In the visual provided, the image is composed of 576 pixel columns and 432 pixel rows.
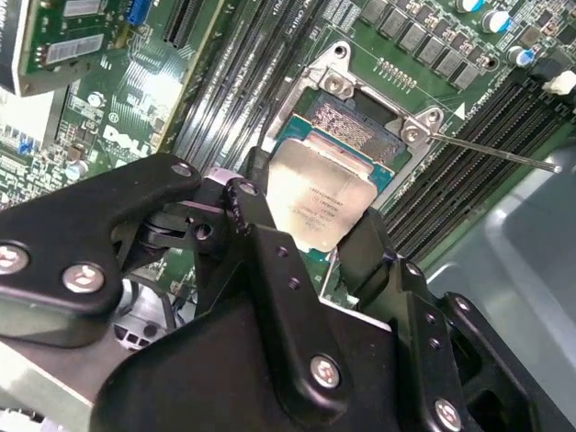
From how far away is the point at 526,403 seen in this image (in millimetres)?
85

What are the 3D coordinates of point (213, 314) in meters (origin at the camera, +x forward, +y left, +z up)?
(0.073, 0.015, -0.020)

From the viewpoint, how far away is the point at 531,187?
0.627 feet

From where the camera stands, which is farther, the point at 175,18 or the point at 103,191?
the point at 175,18

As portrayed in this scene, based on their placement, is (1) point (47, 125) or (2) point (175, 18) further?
(1) point (47, 125)

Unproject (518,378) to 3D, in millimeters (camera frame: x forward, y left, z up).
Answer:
(91, -58, -41)

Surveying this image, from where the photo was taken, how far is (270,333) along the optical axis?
6.9 centimetres

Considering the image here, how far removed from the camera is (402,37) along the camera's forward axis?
6.28 inches

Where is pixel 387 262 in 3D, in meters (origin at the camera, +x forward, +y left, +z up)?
(0.126, -0.034, -0.016)

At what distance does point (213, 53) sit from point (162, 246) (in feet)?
0.329

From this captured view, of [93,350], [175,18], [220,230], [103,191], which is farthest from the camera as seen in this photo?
[175,18]

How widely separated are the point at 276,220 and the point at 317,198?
0.019 meters

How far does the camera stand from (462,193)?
0.199 meters

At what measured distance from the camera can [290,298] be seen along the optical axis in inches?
2.92

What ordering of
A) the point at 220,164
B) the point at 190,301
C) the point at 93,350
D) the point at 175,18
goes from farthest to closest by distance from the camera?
1. the point at 190,301
2. the point at 220,164
3. the point at 175,18
4. the point at 93,350

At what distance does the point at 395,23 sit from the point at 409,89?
0.032 metres

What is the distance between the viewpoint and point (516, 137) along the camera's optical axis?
7.08 inches

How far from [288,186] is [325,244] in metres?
0.032

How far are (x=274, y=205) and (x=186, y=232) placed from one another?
0.050 m

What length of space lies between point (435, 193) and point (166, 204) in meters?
0.153

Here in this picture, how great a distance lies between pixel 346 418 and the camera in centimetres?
6.4

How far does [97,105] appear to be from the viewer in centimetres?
18.4

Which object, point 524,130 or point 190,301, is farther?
point 190,301
